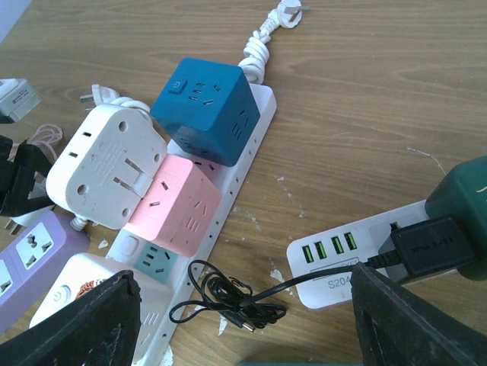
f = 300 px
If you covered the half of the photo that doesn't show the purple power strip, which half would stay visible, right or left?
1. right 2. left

2

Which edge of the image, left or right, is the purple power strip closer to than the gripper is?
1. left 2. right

1

